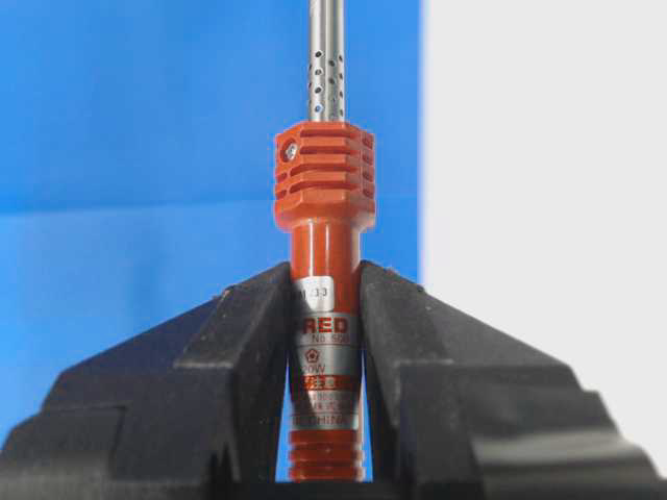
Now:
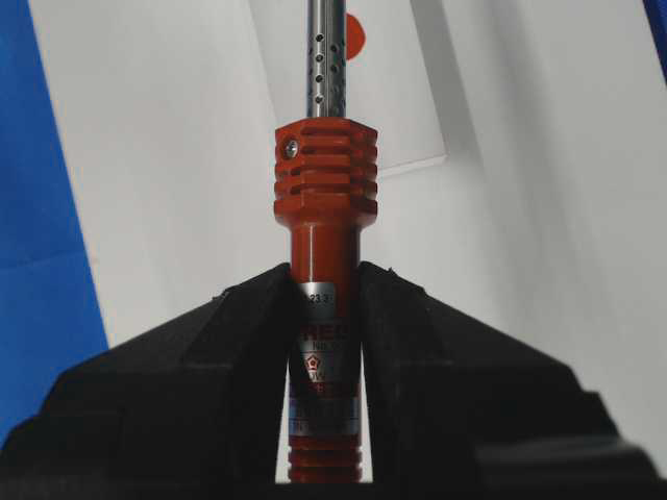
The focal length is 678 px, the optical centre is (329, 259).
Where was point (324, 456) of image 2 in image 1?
moved
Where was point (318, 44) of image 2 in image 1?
moved
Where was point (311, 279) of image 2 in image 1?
moved
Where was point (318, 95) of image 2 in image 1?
moved
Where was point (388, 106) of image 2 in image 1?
out of view
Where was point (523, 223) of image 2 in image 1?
out of view
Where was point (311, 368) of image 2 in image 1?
moved
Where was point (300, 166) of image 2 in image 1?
moved
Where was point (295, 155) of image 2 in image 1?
moved
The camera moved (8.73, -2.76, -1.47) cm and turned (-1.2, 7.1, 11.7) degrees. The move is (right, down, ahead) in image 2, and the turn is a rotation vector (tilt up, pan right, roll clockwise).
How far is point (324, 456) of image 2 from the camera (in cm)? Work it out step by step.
In image 1: it moved, so can't triangulate
Depth by eye ≈ 14.5 cm
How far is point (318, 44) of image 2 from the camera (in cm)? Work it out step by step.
In image 1: it moved, so can't triangulate
Depth by eye ≈ 15.8 cm
